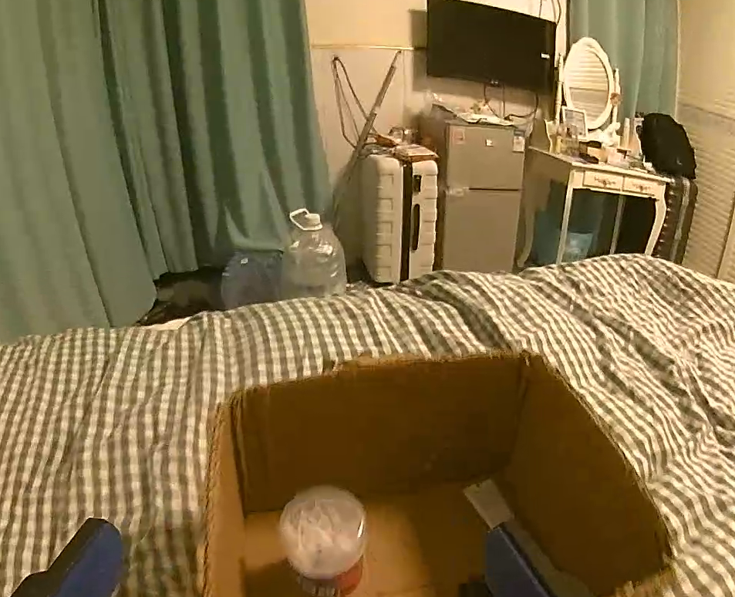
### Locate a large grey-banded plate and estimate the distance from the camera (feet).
large grey-banded plate not found

### How far is point [350, 103] from the bed located at [26, 420] (feet)? Digits only.
6.9

